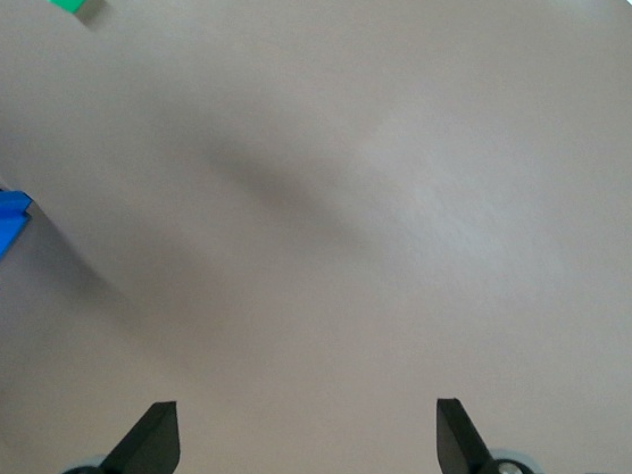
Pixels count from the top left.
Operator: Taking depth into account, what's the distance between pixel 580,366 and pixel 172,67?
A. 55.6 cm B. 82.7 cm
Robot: A
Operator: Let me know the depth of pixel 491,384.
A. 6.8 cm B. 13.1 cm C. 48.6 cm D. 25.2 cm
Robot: C
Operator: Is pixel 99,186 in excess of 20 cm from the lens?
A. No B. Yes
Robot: B
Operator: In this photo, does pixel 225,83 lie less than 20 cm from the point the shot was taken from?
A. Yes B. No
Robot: B
